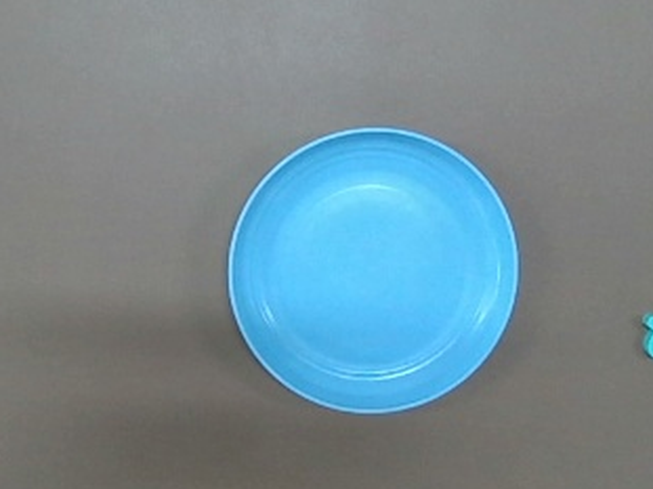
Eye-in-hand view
The real width of the blue plate at <372, 250> is roughly 20 cm.
